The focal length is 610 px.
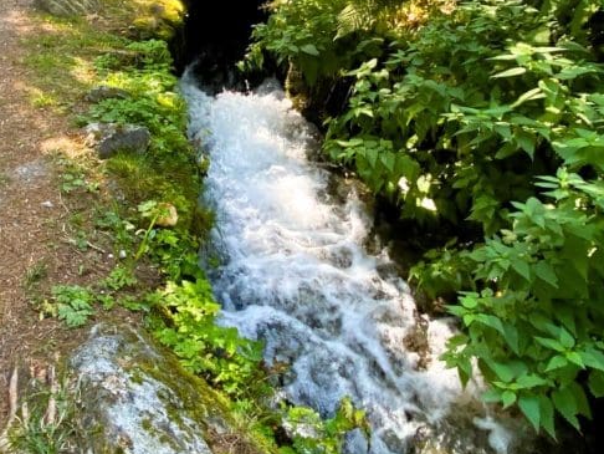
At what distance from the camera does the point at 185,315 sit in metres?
3.78

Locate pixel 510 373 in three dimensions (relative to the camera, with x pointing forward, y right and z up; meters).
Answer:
(2.93, 0.90, -0.62)

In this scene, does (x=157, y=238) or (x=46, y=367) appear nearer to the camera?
(x=46, y=367)

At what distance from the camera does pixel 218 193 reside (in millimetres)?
5712

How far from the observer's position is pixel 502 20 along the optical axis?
4.07 meters

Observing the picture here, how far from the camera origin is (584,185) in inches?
106

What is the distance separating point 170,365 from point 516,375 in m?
1.70

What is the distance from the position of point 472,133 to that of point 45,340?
115 inches

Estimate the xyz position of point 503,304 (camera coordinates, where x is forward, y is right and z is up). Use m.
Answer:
(3.06, 0.92, -0.33)

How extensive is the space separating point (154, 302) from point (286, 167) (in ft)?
9.08

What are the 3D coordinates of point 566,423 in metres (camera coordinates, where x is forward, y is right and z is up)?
(4.36, 1.66, -1.22)

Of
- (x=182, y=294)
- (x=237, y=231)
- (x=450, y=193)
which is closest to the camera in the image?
(x=182, y=294)

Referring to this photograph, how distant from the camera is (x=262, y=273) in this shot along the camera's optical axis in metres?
5.06

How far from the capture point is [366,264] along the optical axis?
17.4 ft

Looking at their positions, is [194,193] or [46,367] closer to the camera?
[46,367]

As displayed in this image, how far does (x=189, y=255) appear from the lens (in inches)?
169

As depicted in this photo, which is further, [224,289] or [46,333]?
[224,289]

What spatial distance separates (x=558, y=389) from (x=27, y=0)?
6.88m

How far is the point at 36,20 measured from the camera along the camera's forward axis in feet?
21.1

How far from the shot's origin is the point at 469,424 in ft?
14.2

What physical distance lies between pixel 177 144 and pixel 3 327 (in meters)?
2.17

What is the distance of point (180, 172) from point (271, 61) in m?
3.19

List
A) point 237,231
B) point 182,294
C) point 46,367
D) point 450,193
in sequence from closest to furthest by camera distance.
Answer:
1. point 46,367
2. point 182,294
3. point 450,193
4. point 237,231
